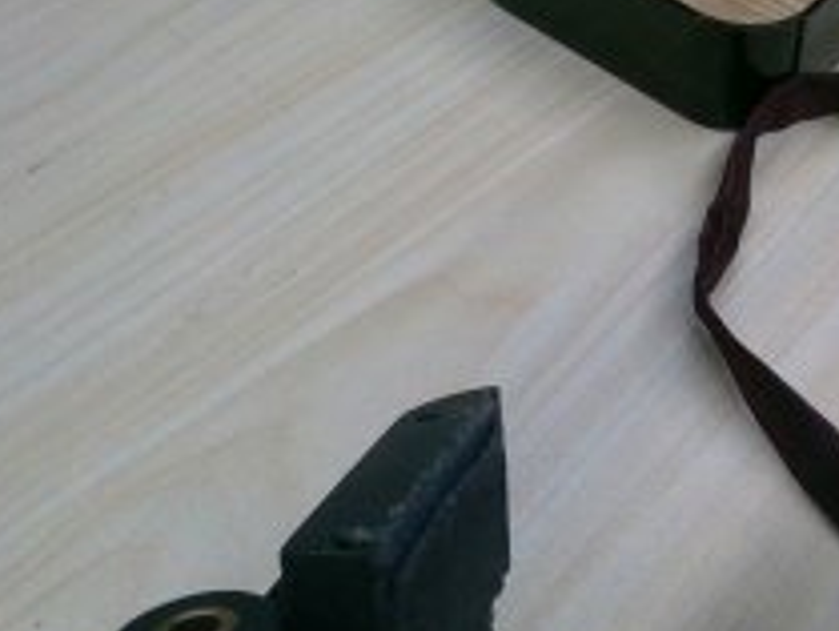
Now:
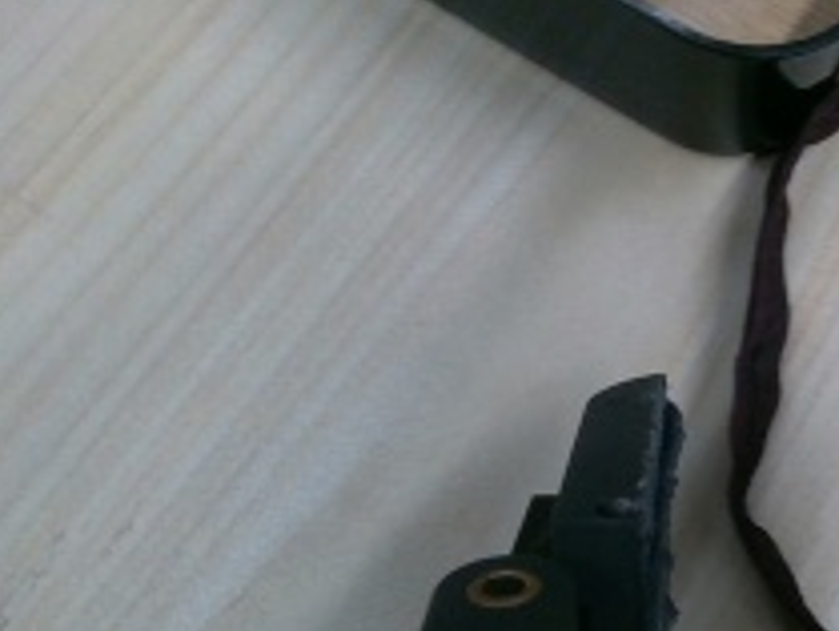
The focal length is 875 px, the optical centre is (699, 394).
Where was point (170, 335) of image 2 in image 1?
[346, 179]
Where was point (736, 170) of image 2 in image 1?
[724, 141]
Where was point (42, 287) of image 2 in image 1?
[275, 146]
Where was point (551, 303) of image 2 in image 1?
[592, 191]
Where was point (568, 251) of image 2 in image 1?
[608, 166]
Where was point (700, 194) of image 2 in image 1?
[697, 154]
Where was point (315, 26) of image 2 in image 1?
[474, 41]
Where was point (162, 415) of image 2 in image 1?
[329, 219]
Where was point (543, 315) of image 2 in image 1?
[586, 197]
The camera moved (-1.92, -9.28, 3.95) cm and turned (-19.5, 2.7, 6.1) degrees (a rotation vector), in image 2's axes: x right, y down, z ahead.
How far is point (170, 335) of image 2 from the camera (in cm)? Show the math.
In image 1: (346, 179)
Lens distortion: small
Without the rotation = (346, 179) rotated by (19.5, -2.7, -6.1) degrees = (195, -138)
Parallax in y = -138 - 335 = -473 px
Pixels from centre = -138 - 394 = -532 px
Depth = (focal length · move down - pixels from centre · move ahead) / parallax = (875 · (-9.28) - (-532) · 3.95) / (-473) = (-8120 - (-2101.4)) / (-473) = -6018.6 / (-473) = 12.7 cm
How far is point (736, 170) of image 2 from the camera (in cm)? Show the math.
In image 1: (724, 141)
Lens distortion: small
Without the rotation = (724, 141) rotated by (19.5, -2.7, -6.1) degrees = (633, -232)
Parallax in y = -232 - 170 = -402 px
Pixels from centre = -232 - 394 = -626 px
Depth = (focal length · move down - pixels from centre · move ahead) / parallax = (875 · (-9.28) - (-626) · 3.95) / (-402) = (-8120 - (-2472.7)) / (-402) = -5647.3 / (-402) = 14.0 cm
